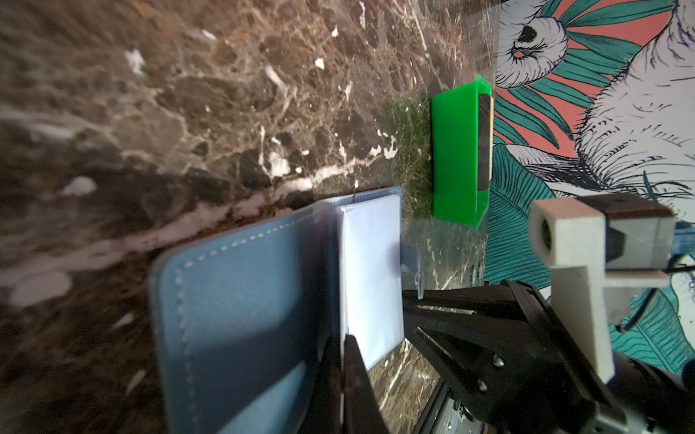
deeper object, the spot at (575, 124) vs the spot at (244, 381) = the spot at (575, 124)
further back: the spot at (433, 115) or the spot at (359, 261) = the spot at (433, 115)
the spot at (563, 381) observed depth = 5.2in
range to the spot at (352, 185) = 5.4in
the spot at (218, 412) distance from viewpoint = 2.8in
